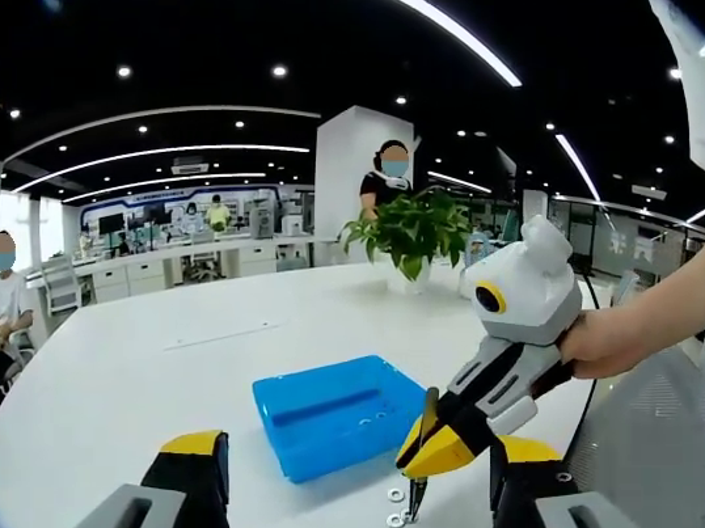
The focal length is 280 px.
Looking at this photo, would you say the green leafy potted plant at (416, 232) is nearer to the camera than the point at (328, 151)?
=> Yes
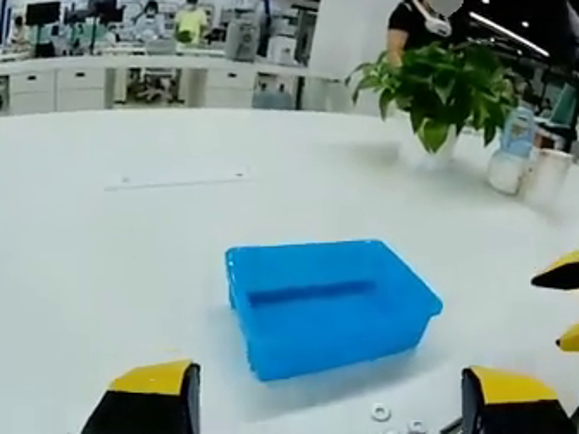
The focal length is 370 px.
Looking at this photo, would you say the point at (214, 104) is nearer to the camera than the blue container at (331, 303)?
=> No
